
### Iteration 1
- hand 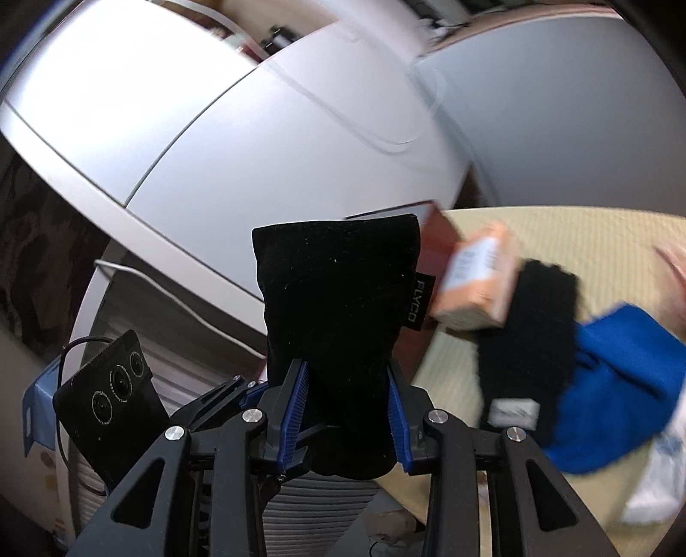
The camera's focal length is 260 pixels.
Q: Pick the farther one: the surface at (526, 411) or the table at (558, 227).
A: The table at (558, 227)
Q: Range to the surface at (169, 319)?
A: 41.7 centimetres
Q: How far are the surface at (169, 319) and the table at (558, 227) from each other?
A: 62.9 centimetres
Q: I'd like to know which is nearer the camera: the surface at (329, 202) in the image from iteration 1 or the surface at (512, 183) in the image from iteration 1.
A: The surface at (329, 202) in the image from iteration 1

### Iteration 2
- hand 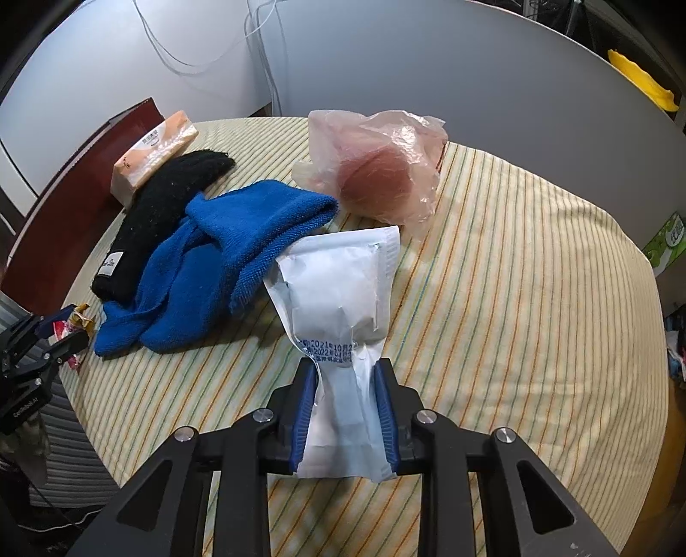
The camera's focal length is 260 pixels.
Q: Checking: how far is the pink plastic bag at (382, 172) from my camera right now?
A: 13.4 centimetres
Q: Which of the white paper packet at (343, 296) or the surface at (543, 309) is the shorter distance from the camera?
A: The white paper packet at (343, 296)
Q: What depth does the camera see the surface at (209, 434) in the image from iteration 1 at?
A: 7.0 centimetres
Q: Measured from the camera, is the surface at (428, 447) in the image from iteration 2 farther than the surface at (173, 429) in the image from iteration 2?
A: No
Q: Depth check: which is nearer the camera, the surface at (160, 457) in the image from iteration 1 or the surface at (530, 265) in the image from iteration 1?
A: The surface at (160, 457) in the image from iteration 1
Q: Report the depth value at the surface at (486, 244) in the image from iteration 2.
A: 16.3 centimetres
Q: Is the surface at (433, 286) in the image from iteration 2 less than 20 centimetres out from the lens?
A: Yes
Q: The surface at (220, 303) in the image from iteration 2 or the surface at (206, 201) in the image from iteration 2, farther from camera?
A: The surface at (206, 201) in the image from iteration 2
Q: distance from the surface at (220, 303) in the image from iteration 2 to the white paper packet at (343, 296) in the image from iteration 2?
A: 6.7 centimetres
